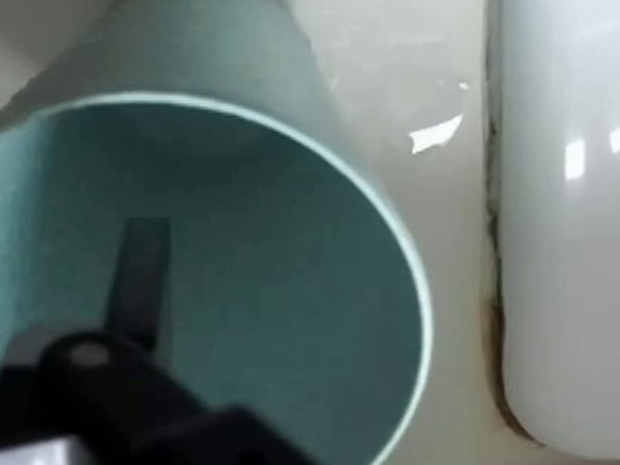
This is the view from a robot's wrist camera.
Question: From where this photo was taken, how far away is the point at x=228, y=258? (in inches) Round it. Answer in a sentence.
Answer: From where the picture was taken, the point at x=228, y=258 is about 9in away.

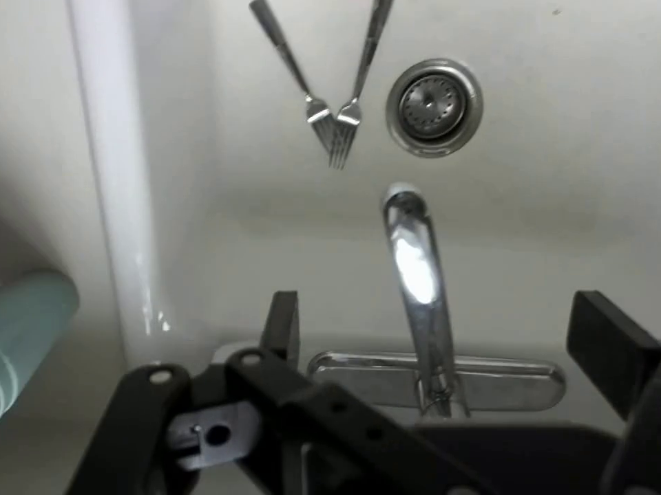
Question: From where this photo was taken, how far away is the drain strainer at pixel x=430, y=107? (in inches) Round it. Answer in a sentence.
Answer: From where the picture was taken, the drain strainer at pixel x=430, y=107 is about 24in away.

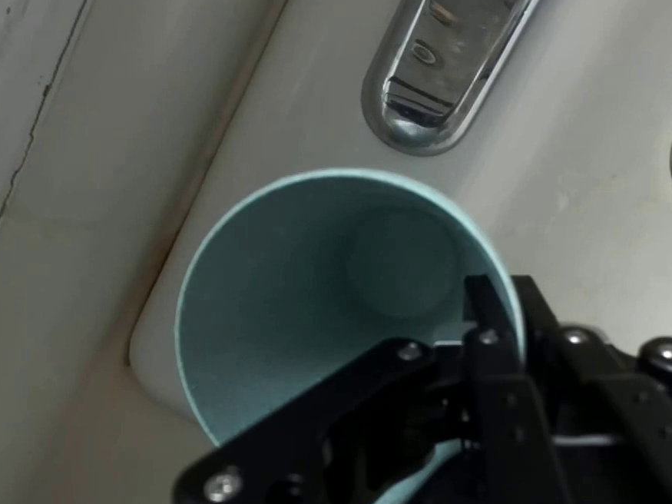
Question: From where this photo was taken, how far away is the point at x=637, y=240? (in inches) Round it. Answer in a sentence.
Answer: From where the picture was taken, the point at x=637, y=240 is about 18in away.

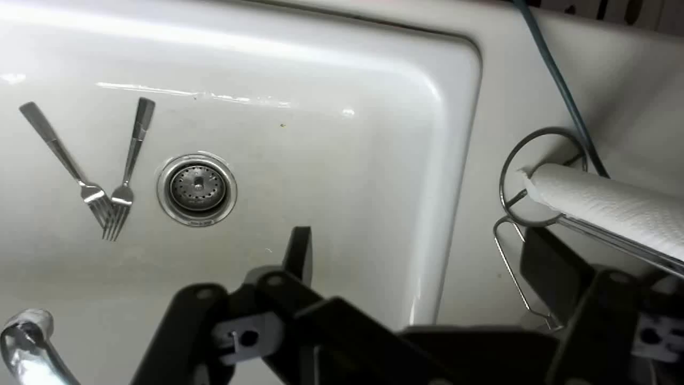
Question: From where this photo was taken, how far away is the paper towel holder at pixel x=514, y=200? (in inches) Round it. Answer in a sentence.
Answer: From where the picture was taken, the paper towel holder at pixel x=514, y=200 is about 19in away.

